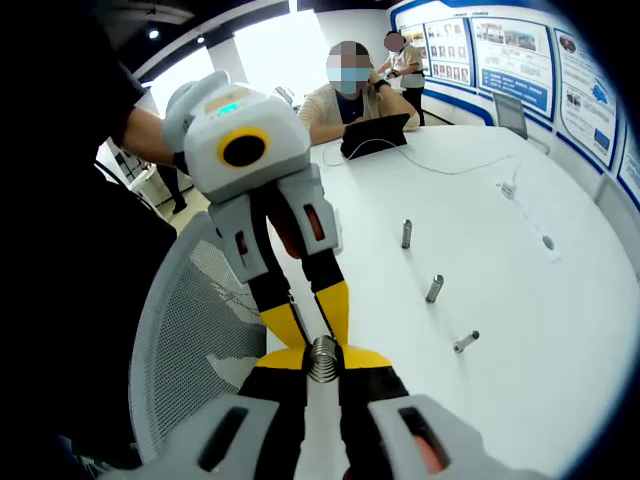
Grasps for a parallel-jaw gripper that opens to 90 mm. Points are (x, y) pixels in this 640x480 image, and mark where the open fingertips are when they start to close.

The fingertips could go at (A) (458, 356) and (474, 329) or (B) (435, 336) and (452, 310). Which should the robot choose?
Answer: A

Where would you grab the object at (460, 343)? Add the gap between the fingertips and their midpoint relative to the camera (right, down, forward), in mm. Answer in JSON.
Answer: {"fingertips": [[459, 332], [472, 352]], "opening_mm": 33, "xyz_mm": [174, 116, 196]}

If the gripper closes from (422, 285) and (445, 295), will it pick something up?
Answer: Yes

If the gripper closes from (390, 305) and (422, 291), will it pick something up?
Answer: No

